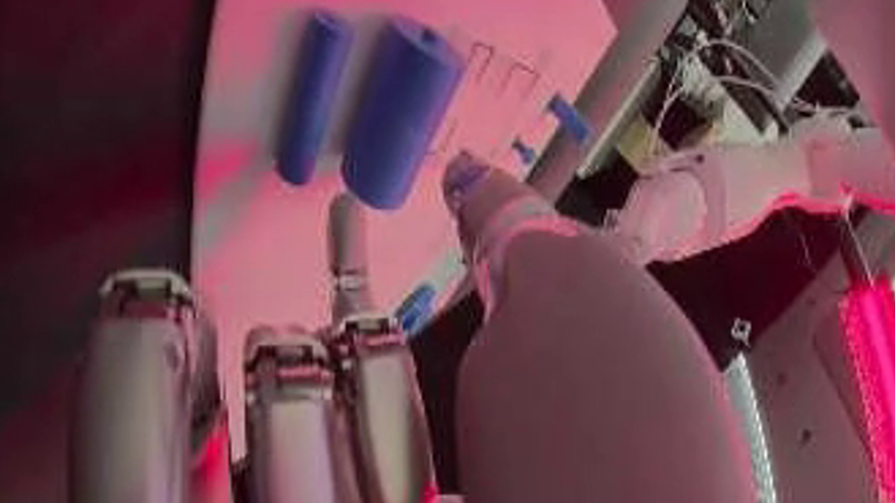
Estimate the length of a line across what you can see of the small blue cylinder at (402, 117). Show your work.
Real size: about 2.8 cm
Edges: (364, 100), (433, 132)
Size in the image = sqrt((433 - 364)^2 + (132 - 100)^2) = 76 px
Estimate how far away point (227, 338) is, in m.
0.175
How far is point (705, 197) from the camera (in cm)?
39.3
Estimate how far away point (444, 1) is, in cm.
14.1
